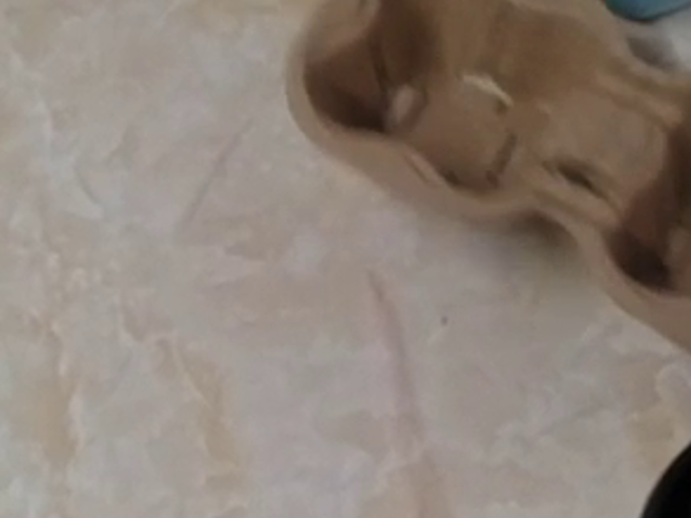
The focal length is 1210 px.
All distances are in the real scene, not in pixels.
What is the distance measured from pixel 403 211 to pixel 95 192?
109mm

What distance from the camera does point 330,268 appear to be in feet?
1.351

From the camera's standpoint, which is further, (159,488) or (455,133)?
(455,133)

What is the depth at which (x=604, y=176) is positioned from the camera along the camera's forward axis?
14.89 inches

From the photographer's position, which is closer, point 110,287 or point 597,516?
point 597,516

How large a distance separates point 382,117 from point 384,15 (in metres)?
0.038

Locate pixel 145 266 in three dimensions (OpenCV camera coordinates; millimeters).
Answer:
(-69, 2, 413)

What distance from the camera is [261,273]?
0.411 m

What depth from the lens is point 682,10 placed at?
462mm

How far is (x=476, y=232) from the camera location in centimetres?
41.7

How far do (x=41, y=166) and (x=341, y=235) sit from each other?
4.45 inches

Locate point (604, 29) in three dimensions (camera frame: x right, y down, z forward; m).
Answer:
(0.088, -0.079, 0.405)

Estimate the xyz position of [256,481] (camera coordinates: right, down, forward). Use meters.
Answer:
(-0.028, 0.070, 0.377)

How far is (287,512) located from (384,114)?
14.7 centimetres

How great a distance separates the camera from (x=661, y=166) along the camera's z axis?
1.259ft

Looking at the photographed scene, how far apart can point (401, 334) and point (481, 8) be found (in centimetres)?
11.6

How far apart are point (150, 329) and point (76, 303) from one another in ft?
0.091

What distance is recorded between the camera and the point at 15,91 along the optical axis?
0.449 m

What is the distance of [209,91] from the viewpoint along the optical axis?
0.447 metres

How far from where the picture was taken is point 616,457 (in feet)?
1.240

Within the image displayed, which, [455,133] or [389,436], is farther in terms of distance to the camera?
[455,133]
